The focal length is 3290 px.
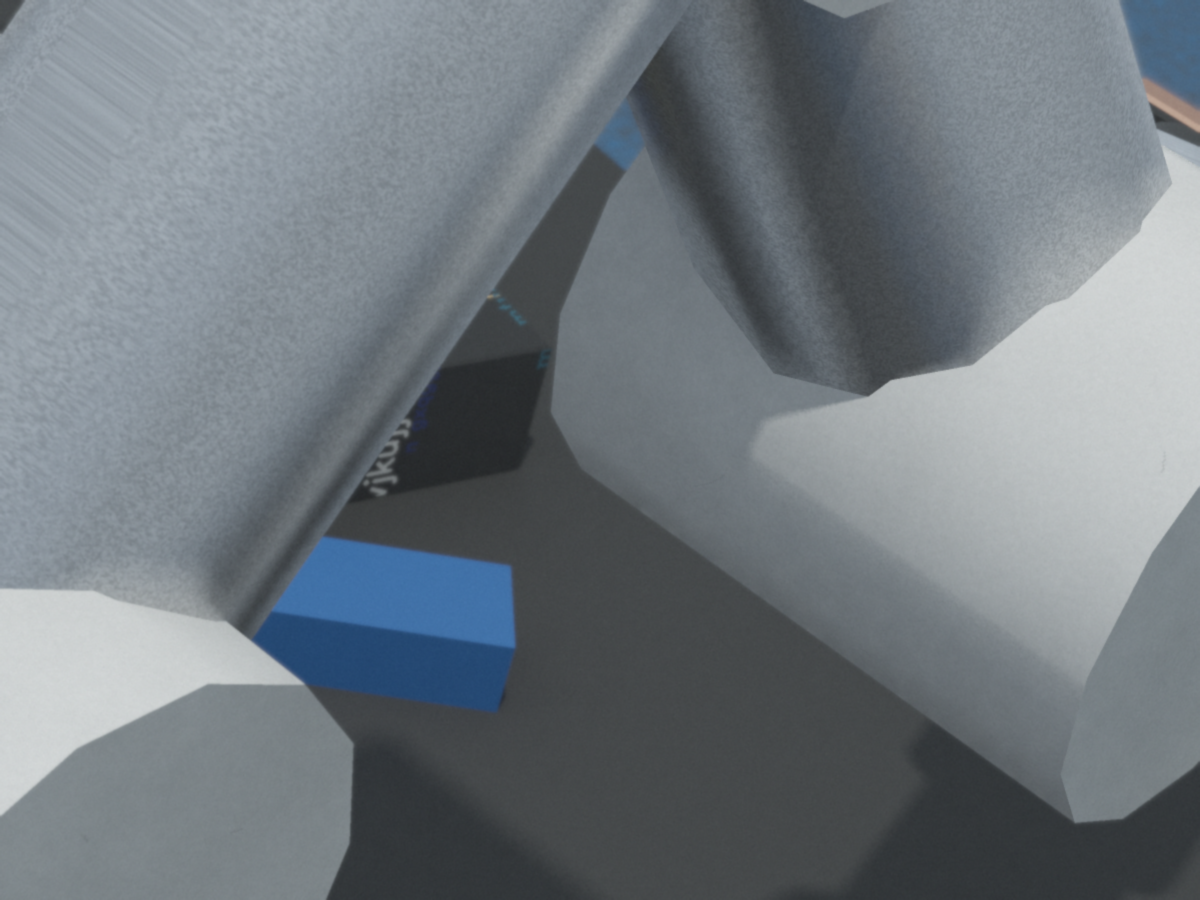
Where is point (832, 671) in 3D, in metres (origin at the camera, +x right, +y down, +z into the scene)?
(0.056, 0.053, 0.789)

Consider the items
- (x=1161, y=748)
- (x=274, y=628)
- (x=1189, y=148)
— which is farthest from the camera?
(x=274, y=628)

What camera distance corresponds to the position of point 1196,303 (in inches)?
17.05

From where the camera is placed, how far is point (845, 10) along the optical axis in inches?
15.69

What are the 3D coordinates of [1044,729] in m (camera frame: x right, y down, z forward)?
(0.059, 0.037, 0.440)

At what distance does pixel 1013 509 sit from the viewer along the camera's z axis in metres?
0.432

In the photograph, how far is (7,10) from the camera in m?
0.954

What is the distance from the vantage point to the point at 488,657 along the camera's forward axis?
73.7 centimetres

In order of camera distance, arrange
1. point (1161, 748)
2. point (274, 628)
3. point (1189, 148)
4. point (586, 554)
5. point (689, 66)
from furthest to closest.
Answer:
point (586, 554)
point (274, 628)
point (1189, 148)
point (1161, 748)
point (689, 66)

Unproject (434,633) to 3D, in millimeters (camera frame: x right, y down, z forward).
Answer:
(-37, 41, 733)

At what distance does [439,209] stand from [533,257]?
529 mm

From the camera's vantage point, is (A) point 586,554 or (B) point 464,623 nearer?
(B) point 464,623

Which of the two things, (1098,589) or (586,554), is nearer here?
(1098,589)

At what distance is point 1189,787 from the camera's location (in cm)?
78.5

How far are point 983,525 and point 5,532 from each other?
13.3cm

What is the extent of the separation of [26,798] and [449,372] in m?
0.440

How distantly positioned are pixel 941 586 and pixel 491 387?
14.57 inches

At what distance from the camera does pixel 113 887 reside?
1.242ft

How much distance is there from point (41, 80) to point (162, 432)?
0.142 ft

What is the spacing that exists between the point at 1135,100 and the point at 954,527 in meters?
0.062

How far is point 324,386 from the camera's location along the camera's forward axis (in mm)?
385

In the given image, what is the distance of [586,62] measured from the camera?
0.387m

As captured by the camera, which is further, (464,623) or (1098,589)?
(464,623)
